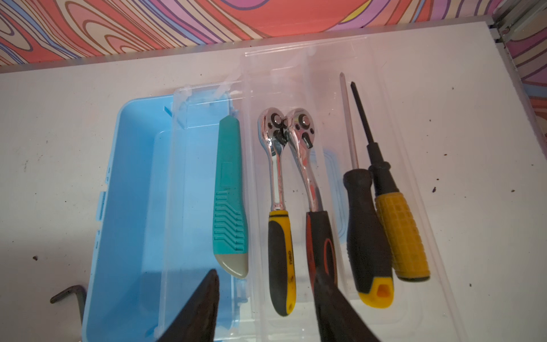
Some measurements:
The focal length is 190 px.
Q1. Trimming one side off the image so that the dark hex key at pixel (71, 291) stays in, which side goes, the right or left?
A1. Right.

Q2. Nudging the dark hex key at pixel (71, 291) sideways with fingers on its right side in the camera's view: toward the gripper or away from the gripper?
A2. Away from the gripper.

